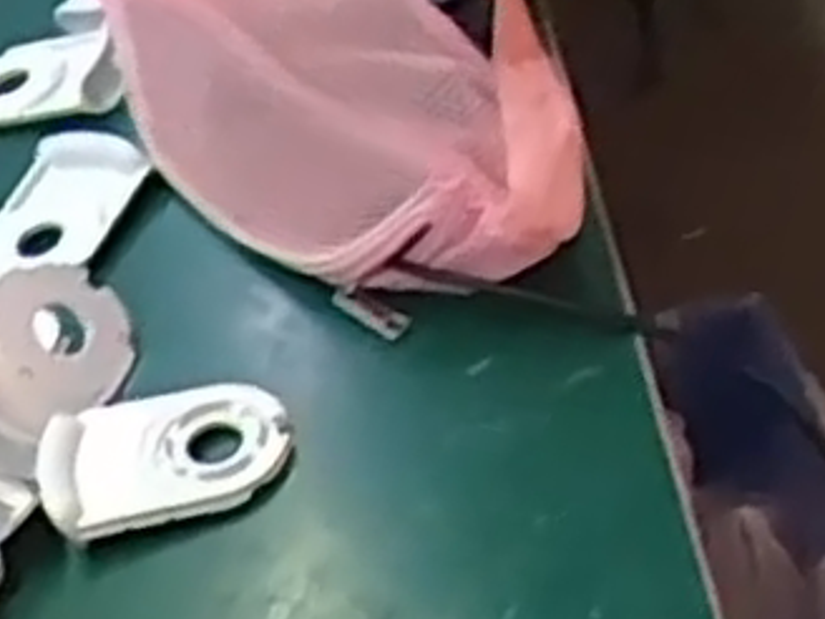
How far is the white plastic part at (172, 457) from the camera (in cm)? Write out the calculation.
Edges: (36, 487), (292, 430)
Physical span ~ 9.5 cm
Span in pixels = sqrt((292 - 36)**2 + (487 - 430)**2) = 262 px
Focal length ~ 1670 px
Distance = focal length * physical span / span in pixels = 1670 * 9.5 / 262 = 60.6 cm
